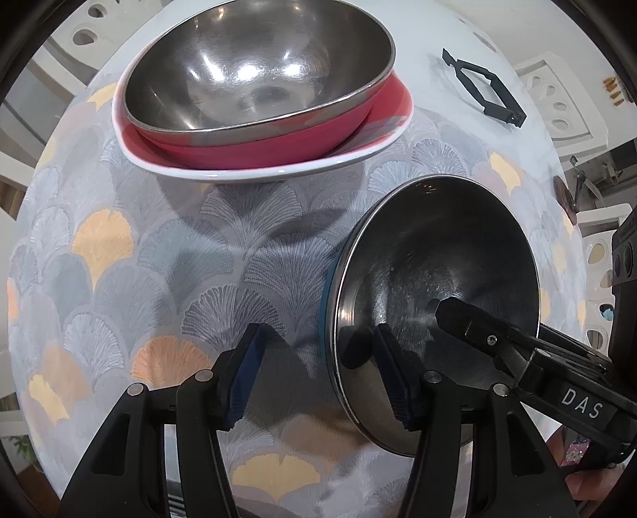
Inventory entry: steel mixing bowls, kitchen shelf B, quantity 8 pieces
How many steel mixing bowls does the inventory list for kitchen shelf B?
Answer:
The inventory lists 8 pieces.
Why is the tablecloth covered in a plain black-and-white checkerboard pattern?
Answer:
It isn't a checkerboard; the tablecloth has a scalloped, fan-like pattern in grey, yellow and orange.
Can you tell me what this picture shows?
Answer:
It shows black gripper jaws over a table with a patterned cloth, with one jaw of a gripper reaching into a steel-lined bowl and another steel-lined bowl resting on a red and white dish, with white chairs around the table.
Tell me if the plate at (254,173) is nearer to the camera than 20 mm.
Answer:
No
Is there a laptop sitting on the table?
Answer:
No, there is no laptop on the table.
